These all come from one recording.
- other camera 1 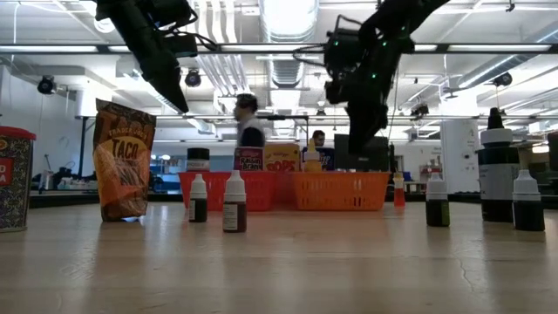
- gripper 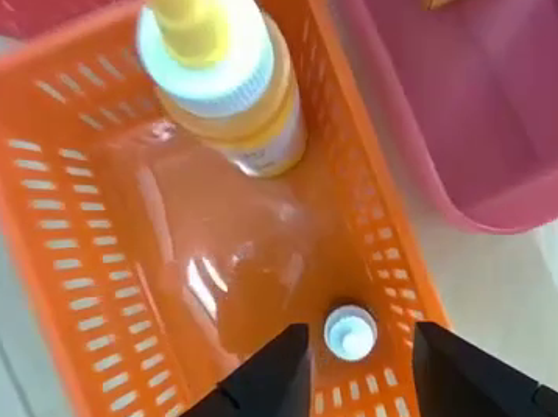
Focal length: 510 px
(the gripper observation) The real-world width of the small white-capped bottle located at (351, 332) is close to 0.018 m.
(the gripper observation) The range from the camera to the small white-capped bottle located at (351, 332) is 0.160 m.
